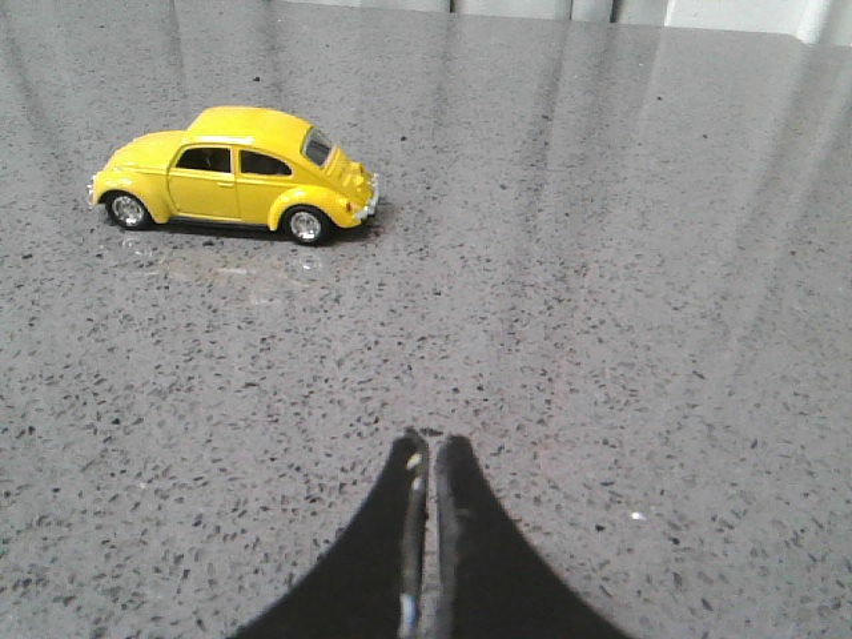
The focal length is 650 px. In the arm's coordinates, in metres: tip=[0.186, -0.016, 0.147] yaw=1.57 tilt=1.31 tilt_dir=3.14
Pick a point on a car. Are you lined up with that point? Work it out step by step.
Car: pixel (233, 175)
Where the gripper would land if lowered vertically: (436, 614)
Offset right in the picture ≈ -0.072 m
Offset up in the picture ≈ 0.155 m
Picture right, in the arm's axes = (cos(yaw), sin(yaw)) = (cos(1.57), sin(1.57)) = (0.001, 1.000)
Picture up, in the arm's axes = (-sin(yaw), cos(yaw)) = (-1.000, 0.001)
Move = offset right × picture right + offset up × picture up = -0.072 × (0.001, 1.000) + 0.155 × (-1.000, 0.001) = (-0.155, -0.072) m
Target = tip + move = (0.186, -0.016) + (-0.155, -0.072) = (0.031, -0.088) m
Distance to move = √((-0.155)² + (-0.072)²) = 0.171 m
Lined up (within 0.02 m)? 0.171 ≥ 0.02, so no
